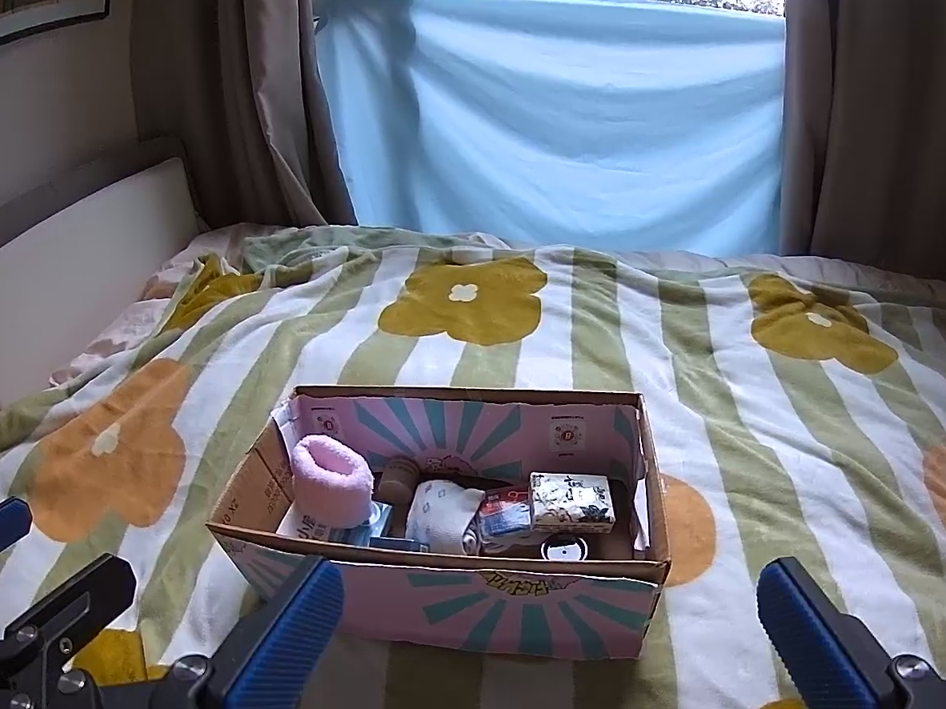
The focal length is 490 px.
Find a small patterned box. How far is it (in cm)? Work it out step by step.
Position in the image: (571, 502)
Edges: (530, 501), (613, 504)
Apparent size = sqrt((613 - 530)^2 + (504 - 501)^2) = 83 px
Physical size: about 6.4 cm
Distance = focal length * physical size / apparent size = 490 * 6.4 / 83 = 37.8 cm
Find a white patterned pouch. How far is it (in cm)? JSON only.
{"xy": [438, 512], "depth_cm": 38.0}
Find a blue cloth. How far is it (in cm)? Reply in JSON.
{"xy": [555, 133], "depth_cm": 97.7}
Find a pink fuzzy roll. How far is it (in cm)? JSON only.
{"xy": [330, 478], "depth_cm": 34.5}
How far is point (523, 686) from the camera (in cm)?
31.2
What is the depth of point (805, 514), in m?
0.401
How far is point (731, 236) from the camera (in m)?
1.071
